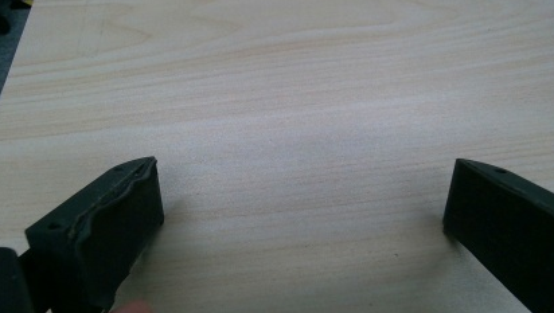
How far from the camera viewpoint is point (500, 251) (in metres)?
0.068

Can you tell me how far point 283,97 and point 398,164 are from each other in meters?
0.051

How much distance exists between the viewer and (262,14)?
0.455 feet

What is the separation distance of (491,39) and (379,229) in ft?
0.351

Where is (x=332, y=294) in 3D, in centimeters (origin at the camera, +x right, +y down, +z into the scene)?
(1.7, 4.1, 8.7)

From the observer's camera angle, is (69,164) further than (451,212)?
Yes

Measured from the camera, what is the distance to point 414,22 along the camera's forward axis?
0.448ft

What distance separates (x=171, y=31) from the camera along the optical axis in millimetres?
134

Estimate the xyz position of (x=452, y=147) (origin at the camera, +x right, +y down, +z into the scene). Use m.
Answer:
(0.065, -0.004, 0.108)

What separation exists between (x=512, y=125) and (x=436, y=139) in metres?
0.032

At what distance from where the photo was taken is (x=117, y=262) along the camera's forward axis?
65 millimetres

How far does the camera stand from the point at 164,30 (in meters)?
0.134

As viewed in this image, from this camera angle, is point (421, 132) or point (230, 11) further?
point (230, 11)

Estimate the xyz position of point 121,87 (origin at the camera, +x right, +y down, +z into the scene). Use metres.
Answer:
(-0.064, -0.028, 0.120)

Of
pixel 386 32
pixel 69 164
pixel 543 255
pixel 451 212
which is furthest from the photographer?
pixel 386 32

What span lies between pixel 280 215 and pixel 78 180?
72mm

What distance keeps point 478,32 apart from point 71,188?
0.595 feet

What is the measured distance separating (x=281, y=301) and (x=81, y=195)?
6.0 cm

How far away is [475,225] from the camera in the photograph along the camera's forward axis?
0.243 ft

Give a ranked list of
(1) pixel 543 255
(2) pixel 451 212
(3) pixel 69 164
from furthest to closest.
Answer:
1. (3) pixel 69 164
2. (2) pixel 451 212
3. (1) pixel 543 255

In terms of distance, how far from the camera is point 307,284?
0.289ft

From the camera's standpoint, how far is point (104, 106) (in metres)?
0.116

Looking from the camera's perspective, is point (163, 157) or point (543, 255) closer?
point (543, 255)
